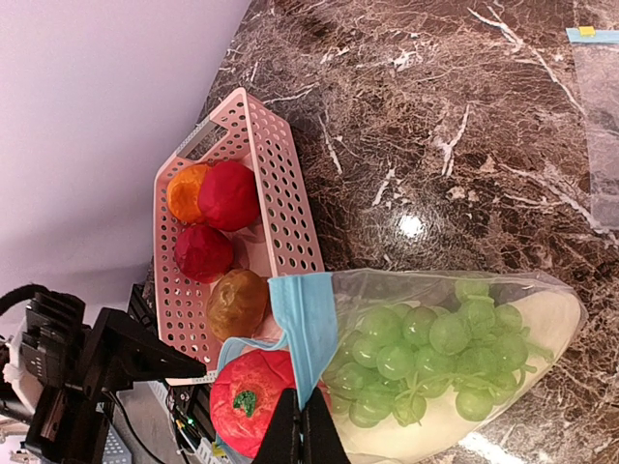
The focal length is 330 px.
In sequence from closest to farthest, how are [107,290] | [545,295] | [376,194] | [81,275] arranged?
1. [545,295]
2. [376,194]
3. [81,275]
4. [107,290]

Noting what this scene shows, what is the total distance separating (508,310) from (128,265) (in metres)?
0.654

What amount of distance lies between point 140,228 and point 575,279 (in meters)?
0.677

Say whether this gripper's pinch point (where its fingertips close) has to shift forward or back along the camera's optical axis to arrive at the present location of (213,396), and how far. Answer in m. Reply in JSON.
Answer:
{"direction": "forward", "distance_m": 0.052}

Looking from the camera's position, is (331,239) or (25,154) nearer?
(331,239)

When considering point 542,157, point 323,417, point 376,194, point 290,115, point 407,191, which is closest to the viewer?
point 323,417

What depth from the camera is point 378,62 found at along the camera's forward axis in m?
0.327

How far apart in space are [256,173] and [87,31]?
46.7 centimetres

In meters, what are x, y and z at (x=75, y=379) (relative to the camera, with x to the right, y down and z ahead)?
(-0.140, 0.091, 0.159)

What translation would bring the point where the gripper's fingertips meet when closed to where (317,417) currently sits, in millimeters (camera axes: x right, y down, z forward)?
(4, -6, -20)

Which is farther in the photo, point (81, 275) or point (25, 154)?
point (81, 275)

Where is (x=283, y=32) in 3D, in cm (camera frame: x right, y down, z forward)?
(-2.7, -31.4, 45.5)

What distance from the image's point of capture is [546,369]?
0.575 ft

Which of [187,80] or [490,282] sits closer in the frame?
[490,282]

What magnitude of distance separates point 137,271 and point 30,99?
15.91 inches

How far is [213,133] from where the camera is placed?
0.407m

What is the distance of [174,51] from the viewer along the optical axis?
543 millimetres

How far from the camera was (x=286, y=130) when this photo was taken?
38.1cm

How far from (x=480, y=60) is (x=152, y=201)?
596 mm

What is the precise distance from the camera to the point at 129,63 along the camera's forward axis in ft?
1.627

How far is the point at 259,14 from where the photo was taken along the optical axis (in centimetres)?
52.1

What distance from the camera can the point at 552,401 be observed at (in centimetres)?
16.8

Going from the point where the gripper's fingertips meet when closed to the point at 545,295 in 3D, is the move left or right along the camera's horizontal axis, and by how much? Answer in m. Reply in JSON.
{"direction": "right", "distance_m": 0.169}

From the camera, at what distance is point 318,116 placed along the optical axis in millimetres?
370

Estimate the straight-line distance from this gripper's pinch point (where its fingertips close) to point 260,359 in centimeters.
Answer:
6.4

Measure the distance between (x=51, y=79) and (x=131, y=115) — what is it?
0.169 m

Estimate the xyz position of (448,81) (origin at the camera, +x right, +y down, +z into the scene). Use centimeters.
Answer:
(13.9, -14.2, 26.9)
